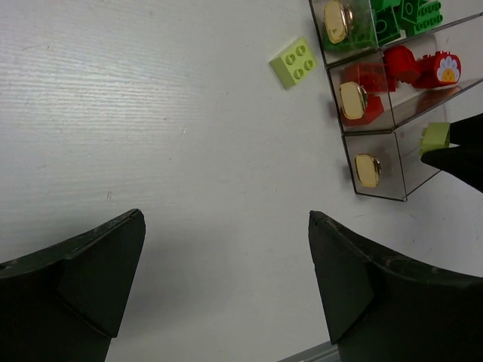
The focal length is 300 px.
In the direction the gripper is pointing, how far off is the red lego located at (400, 60)?
Answer: 24.3 cm.
What's the horizontal offset of the red lego located at (400, 60) from the tool tip in this view?
Answer: 19.3 cm to the right.
